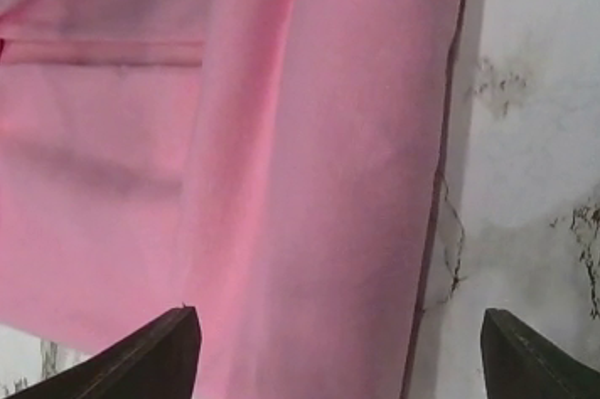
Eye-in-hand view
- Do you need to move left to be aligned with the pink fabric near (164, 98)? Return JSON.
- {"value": true}
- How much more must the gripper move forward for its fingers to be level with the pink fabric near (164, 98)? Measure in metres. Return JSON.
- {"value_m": 0.105}
